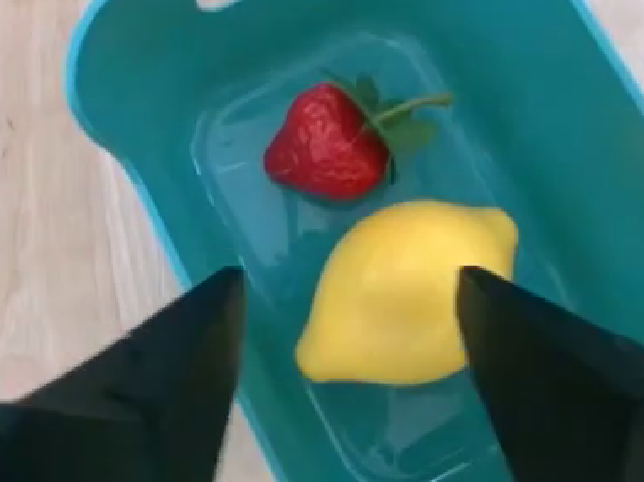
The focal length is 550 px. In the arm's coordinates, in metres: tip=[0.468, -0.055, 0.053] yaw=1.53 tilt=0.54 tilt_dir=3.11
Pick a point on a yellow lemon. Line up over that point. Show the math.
Yellow lemon: pixel (381, 329)
Spot straight below the gripper: (356, 296)
Offset right in the picture ~ 0.005 m
Offset up in the picture ~ -0.007 m
Picture right, in the arm's axes = (cos(yaw), sin(yaw)) = (cos(1.53), sin(1.53)) = (0.041, 0.999)
Picture up, in the arm's axes = (-sin(yaw), cos(yaw)) = (-0.999, 0.041)
Move = offset right * picture right + offset up * picture up = 0.005 * (0.041, 0.999) + (-0.007) * (-0.999, 0.041) = (0.007, 0.005) m
Goal = tip + move = (0.468, -0.055) + (0.007, 0.005) = (0.475, -0.050) m
Distance to move = sqrt(0.007**2 + 0.005**2) = 0.009 m
Lined up before moving (within 0.02 m)? 0.009 < 0.02, so yes
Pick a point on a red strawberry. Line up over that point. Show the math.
Red strawberry: pixel (329, 159)
Spot straight below the gripper: (356, 296)
Offset right in the picture ~ -0.004 m
Offset up in the picture ~ 0.034 m
Picture right, in the arm's axes = (cos(yaw), sin(yaw)) = (cos(1.53), sin(1.53)) = (0.041, 0.999)
Picture up, in the arm's axes = (-sin(yaw), cos(yaw)) = (-0.999, 0.041)
Move = offset right * picture right + offset up * picture up = -0.004 * (0.041, 0.999) + 0.034 * (-0.999, 0.041) = (-0.034, -0.003) m
Goal = tip + move = (0.468, -0.055) + (-0.034, -0.003) = (0.434, -0.058) m
Distance to move = sqrt((-0.034)**2 + (-0.003)**2) = 0.034 m
Lined up before moving (within 0.02 m)? 0.034 >= 0.02, so no
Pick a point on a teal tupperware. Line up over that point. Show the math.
Teal tupperware: pixel (434, 4)
Spot straight below the gripper: (356, 296)
Offset right in the picture ~ 0.025 m
Offset up in the picture ~ 0.078 m
Picture right, in the arm's axes = (cos(yaw), sin(yaw)) = (cos(1.53), sin(1.53)) = (0.041, 0.999)
Picture up, in the arm's axes = (-sin(yaw), cos(yaw)) = (-0.999, 0.041)
Move = offset right * picture right + offset up * picture up = 0.025 * (0.041, 0.999) + 0.078 * (-0.999, 0.041) = (-0.077, 0.028) m
Goal = tip + move = (0.468, -0.055) + (-0.077, 0.028) = (0.391, -0.027) m
Distance to move = sqrt((-0.077)**2 + 0.028**2) = 0.082 m
Lined up before moving (within 0.02 m)? 0.082 >= 0.02, so no
